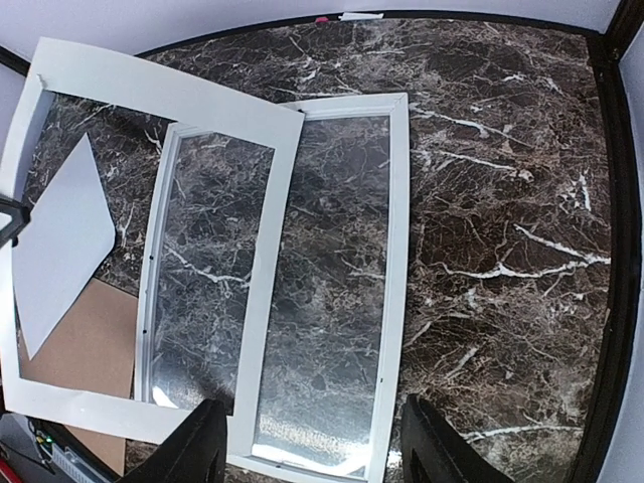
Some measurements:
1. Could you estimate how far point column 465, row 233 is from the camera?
319 millimetres
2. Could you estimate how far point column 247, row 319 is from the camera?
377 millimetres
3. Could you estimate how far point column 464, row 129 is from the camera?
336 millimetres
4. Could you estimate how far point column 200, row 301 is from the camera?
402 millimetres
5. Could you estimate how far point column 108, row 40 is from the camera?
530 millimetres
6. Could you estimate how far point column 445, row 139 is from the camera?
341 millimetres
